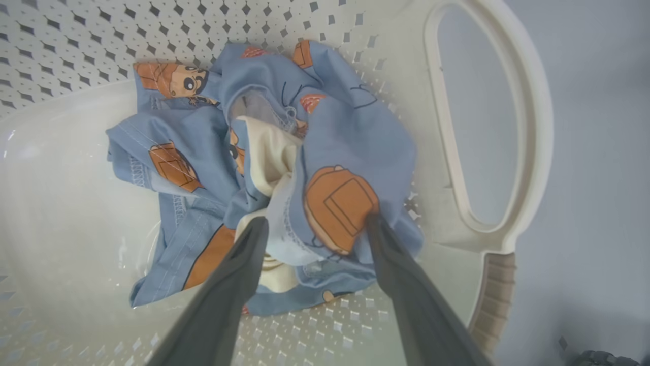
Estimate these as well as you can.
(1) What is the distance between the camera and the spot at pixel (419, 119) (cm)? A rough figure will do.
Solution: 12
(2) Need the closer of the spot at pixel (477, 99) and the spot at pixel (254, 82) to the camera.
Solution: spot at pixel (254, 82)
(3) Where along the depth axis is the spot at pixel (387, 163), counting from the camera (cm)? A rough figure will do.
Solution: 10
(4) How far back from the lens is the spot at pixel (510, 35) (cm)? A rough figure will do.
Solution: 8
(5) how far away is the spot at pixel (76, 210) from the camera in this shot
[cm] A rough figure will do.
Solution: 17
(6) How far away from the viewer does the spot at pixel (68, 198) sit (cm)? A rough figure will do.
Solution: 17
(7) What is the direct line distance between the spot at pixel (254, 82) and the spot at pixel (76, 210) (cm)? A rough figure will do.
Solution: 16
